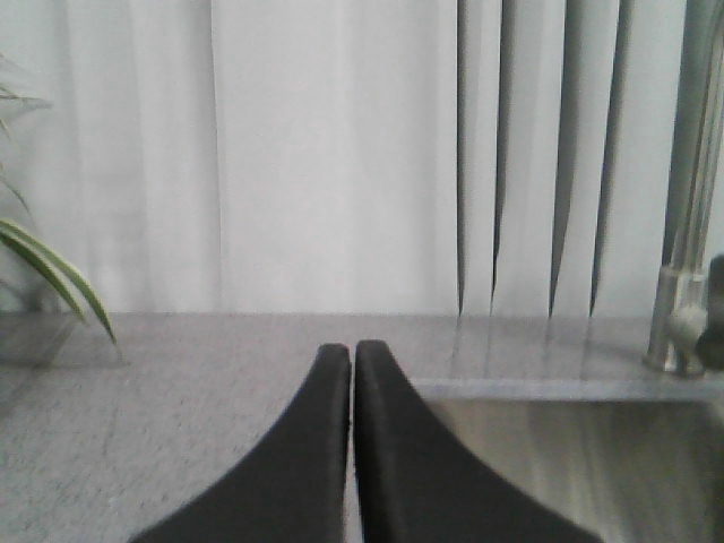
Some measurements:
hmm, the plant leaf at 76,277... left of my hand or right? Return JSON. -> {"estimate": "left"}
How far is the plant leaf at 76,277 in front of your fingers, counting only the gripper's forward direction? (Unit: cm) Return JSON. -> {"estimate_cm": 31.9}
